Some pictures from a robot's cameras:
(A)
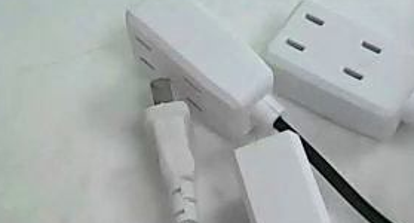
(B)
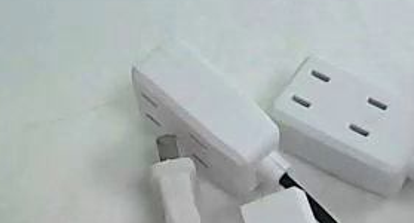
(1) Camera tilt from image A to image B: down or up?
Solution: up
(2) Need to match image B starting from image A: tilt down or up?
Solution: up
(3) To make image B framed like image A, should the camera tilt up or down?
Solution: down
